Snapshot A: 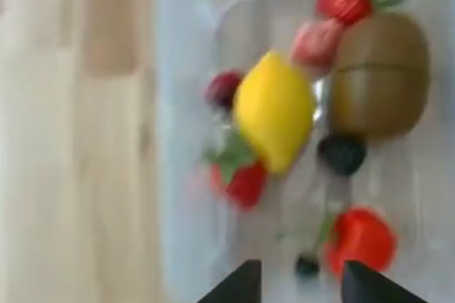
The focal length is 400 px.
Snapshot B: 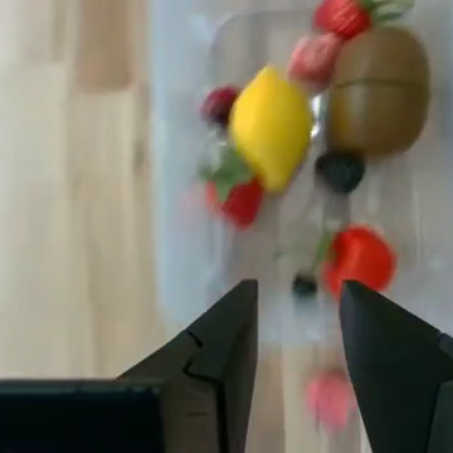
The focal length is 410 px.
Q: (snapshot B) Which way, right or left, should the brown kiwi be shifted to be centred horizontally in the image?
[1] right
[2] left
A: 2
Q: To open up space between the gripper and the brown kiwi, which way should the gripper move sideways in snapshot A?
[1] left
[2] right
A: 1
